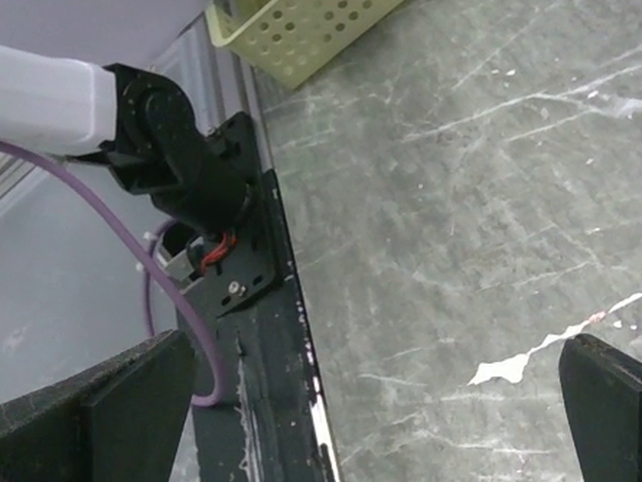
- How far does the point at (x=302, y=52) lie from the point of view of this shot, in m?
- 0.554 metres
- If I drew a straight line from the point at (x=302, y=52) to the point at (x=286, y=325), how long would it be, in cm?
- 24.0 centimetres
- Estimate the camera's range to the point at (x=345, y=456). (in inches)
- 15.7 inches
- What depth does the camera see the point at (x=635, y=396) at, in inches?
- 3.7 inches
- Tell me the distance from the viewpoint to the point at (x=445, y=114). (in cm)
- 45.9 centimetres
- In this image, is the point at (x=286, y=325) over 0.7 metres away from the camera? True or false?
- False
